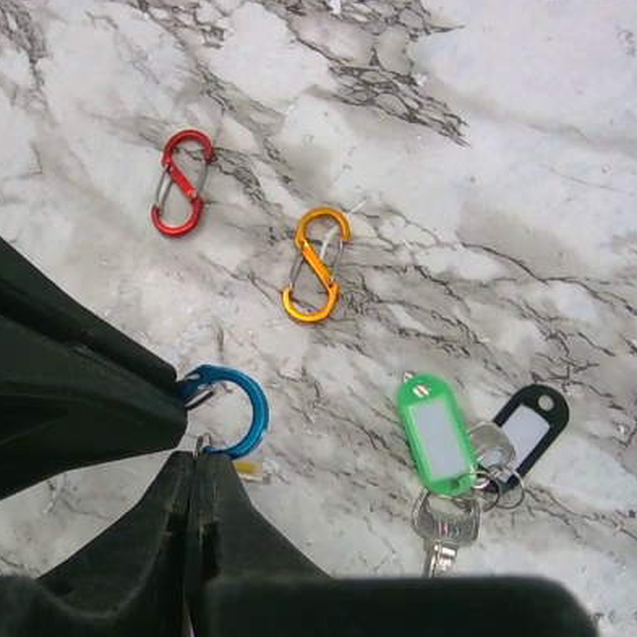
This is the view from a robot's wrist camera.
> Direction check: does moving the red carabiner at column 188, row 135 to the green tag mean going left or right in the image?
right
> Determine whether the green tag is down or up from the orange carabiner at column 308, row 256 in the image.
down
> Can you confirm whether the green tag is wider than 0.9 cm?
yes
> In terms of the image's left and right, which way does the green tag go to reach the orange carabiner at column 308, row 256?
left
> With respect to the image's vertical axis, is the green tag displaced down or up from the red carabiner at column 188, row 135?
down
